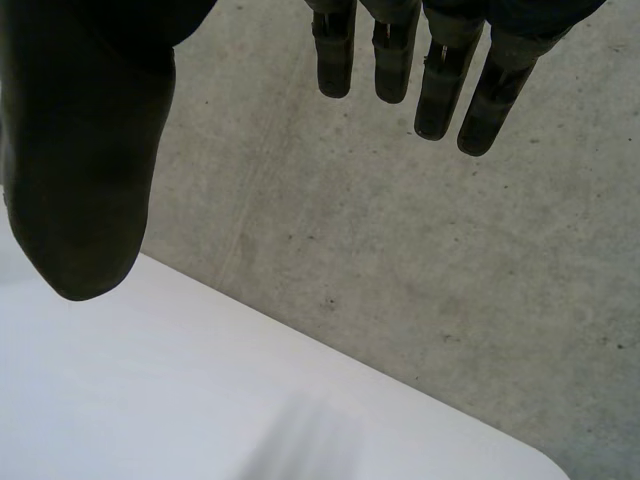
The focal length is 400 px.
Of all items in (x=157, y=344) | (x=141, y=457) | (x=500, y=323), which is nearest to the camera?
(x=141, y=457)

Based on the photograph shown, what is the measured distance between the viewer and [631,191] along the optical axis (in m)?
0.566

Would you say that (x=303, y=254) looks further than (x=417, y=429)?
Yes

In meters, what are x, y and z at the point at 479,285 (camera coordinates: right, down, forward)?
(0.262, 0.079, 0.632)

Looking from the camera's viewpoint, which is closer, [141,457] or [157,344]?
[141,457]

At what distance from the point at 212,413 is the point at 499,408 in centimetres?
47.7

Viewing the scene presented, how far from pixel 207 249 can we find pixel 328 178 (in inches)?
10.50

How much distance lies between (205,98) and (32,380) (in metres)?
0.516

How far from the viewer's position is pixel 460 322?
64.5cm

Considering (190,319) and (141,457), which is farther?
(190,319)

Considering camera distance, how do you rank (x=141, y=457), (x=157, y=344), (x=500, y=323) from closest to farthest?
(x=141, y=457) → (x=157, y=344) → (x=500, y=323)

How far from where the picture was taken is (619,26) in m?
0.549

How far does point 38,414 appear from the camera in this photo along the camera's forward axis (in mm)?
347

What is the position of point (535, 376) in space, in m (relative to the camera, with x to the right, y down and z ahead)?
(0.351, 0.224, 0.626)

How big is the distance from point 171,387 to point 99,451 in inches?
4.33

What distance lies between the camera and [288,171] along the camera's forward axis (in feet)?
2.255

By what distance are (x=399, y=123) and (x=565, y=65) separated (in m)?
0.248

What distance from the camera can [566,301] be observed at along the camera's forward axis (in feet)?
1.979

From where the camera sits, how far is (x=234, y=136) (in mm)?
704

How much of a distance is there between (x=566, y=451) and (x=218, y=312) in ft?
1.994

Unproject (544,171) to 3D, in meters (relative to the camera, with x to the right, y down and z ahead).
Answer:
(0.344, -0.098, 0.591)

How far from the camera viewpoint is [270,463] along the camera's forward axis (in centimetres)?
39.5

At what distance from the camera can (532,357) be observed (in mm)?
625
